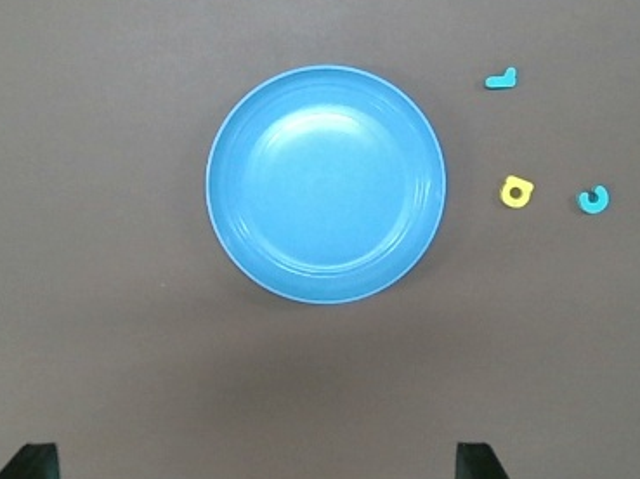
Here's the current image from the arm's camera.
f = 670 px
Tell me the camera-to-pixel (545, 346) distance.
60.9 cm
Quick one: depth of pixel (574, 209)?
59.0 cm
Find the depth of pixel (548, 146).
58.0 cm
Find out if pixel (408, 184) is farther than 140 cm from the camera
No
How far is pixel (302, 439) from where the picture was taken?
61.4 cm
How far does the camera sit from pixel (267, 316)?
59.4 cm
